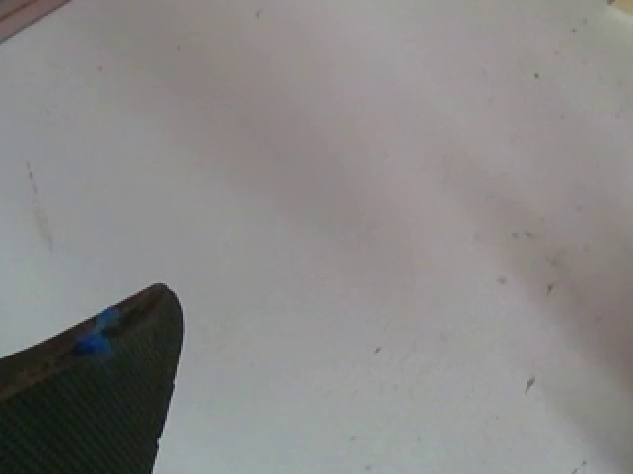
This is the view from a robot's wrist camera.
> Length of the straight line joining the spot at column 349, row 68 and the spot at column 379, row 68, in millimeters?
20 millimeters
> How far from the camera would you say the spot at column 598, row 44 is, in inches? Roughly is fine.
22 inches
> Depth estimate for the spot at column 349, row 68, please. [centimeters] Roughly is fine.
47 centimeters
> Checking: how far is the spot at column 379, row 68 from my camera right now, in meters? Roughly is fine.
0.47 meters
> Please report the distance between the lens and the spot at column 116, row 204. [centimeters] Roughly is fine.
40 centimeters
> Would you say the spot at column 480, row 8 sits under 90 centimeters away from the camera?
yes
